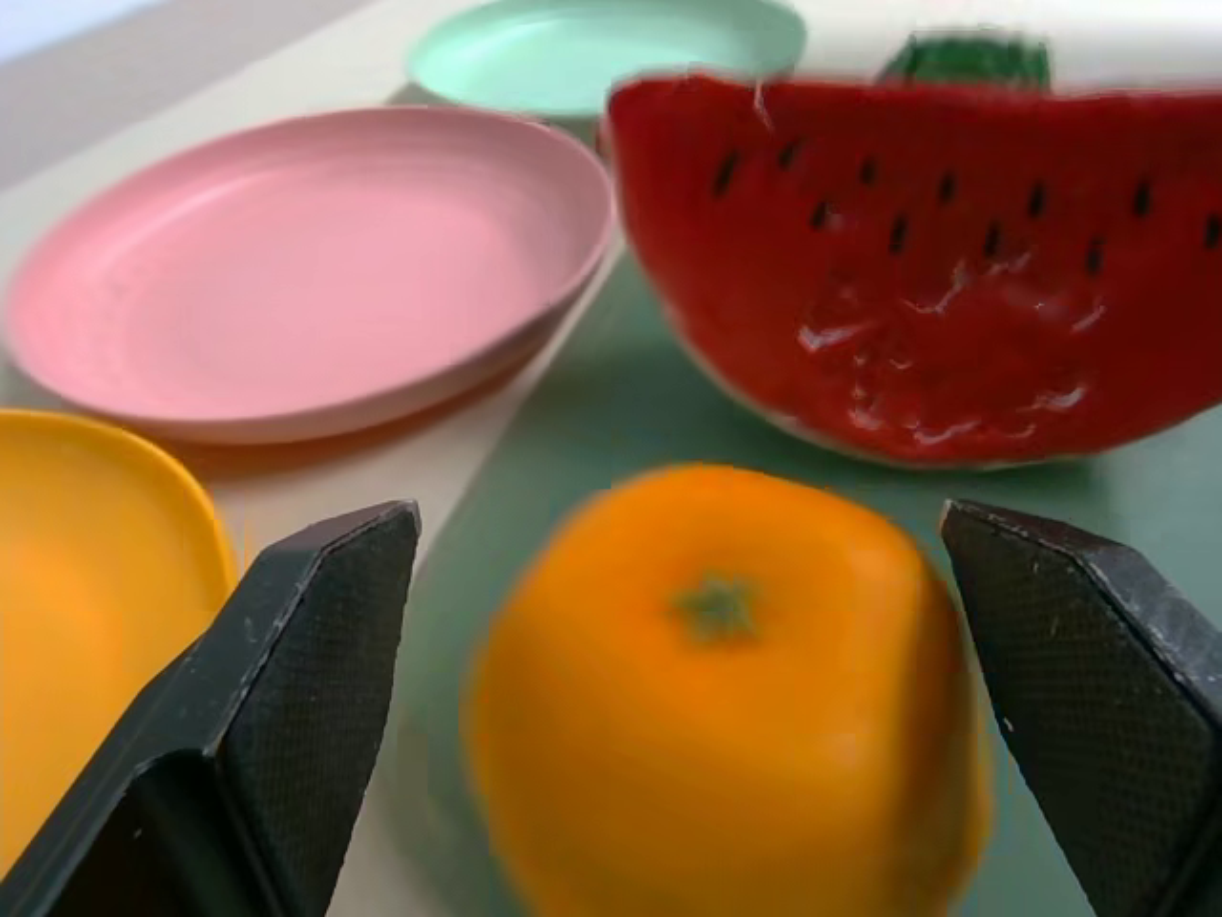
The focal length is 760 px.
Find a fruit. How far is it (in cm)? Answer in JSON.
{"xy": [722, 725], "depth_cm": 8.0}
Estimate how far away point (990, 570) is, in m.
0.087
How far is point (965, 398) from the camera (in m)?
0.161
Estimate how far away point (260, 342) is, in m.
0.238
